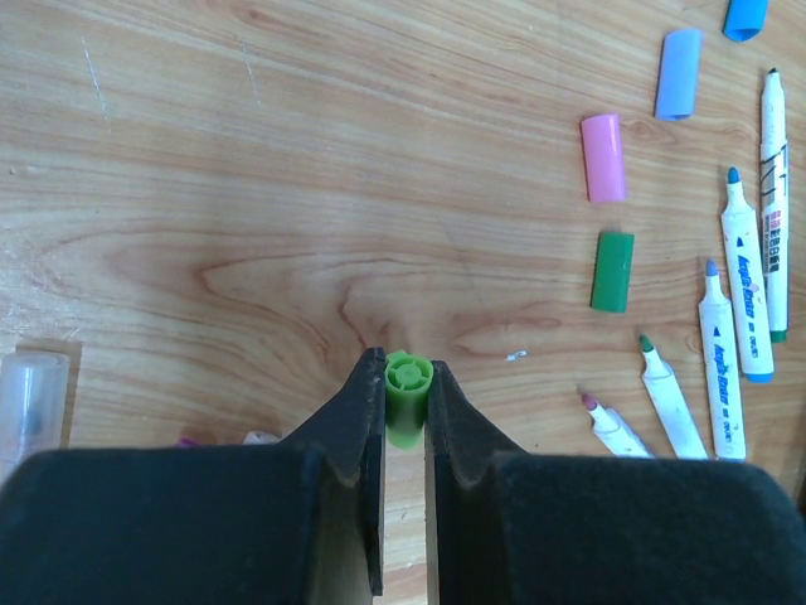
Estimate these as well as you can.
> Tell me the distance between the camera and the pink cap located at (600, 129). Measure in cm. No need to be exact. Spell it out.
seventeen centimetres
> The green cap located at (613, 257) — how long is it, in cm? No need to be exact. Spell it out.
three centimetres
> I'd like the real length of the pink cap located at (600, 129), please. Measure in cm. No need to be exact. Spell it out.
three centimetres
